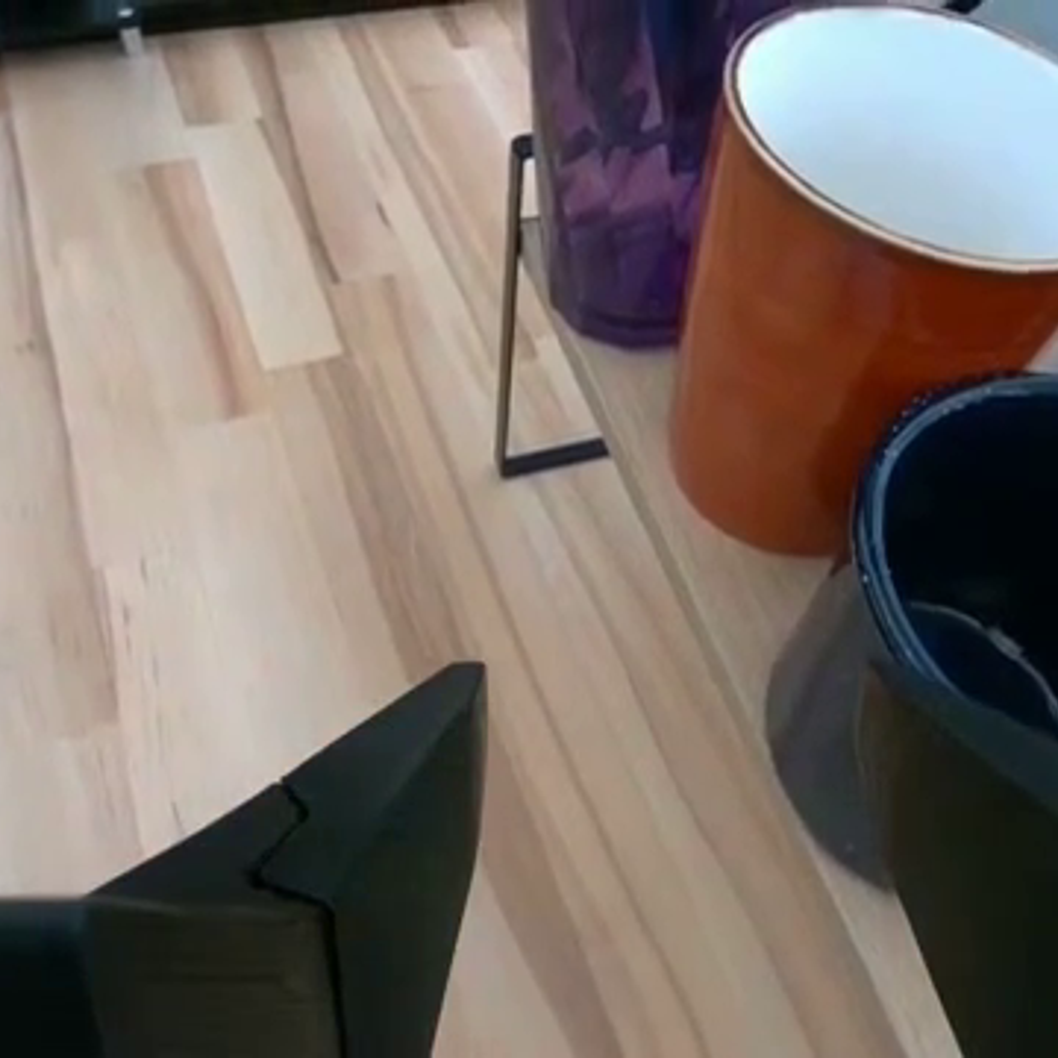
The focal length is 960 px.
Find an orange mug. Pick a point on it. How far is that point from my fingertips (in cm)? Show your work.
Where the fingertips would meet: pixel (694, 699), depth: about 10.9 cm
Orange mug: pixel (941, 192), depth: about 18.9 cm
Forward = object depth - fingertip depth = 18.9 - 10.9 = 8.0 cm
Right of the fingertips: about 5.7 cm
Down from the fingertips: about -8.6 cm
Straight-line distance = sqrt(forward^2 + right^2 + down^2) = sqrt(8.0^2 + 5.7^2 + (-8.6)^2) = 13.1 cm
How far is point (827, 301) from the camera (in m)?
0.20
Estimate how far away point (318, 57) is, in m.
0.63
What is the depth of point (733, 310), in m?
0.22
